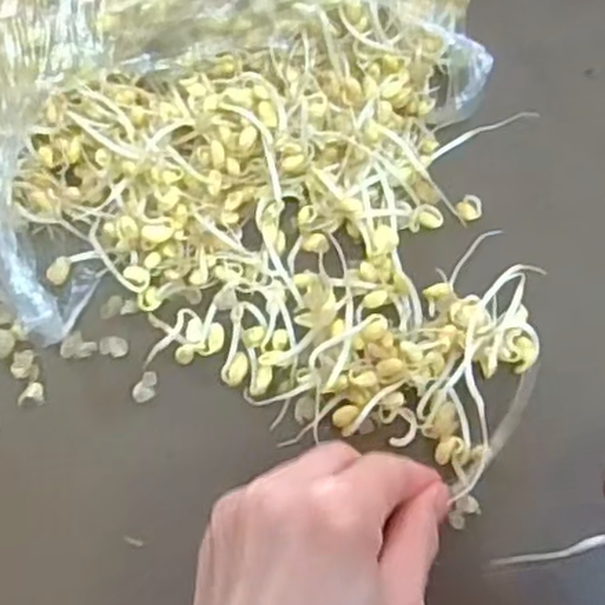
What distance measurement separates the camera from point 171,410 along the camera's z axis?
0.354 metres

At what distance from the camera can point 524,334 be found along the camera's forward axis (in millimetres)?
333

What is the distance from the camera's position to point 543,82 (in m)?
0.396

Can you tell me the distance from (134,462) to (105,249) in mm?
96

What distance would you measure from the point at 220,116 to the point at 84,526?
7.15 inches

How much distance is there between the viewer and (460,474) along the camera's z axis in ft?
1.056

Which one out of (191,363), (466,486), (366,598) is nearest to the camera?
(366,598)

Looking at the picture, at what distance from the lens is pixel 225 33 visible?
1.200 ft

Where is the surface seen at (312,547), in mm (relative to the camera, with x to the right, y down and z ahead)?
(4, 72, 245)

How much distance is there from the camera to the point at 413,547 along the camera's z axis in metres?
0.278

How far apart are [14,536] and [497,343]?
213 mm

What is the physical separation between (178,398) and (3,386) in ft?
0.252

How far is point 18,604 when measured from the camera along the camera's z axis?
34.8 cm

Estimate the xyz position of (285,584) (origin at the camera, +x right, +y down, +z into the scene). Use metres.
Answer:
(-0.004, 0.083, 0.245)

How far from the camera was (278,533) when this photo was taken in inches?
9.81

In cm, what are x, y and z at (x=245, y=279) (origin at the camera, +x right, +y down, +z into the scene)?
(-2.4, -1.1, 36.0)

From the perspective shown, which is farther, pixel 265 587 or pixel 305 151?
pixel 305 151

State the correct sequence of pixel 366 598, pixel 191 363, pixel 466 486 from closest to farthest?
pixel 366 598
pixel 466 486
pixel 191 363

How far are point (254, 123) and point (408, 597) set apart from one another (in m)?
0.207

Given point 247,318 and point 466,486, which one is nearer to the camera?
point 466,486

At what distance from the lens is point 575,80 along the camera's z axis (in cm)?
39.0

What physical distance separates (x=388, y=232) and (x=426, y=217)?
23mm

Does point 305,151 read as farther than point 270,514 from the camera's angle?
Yes
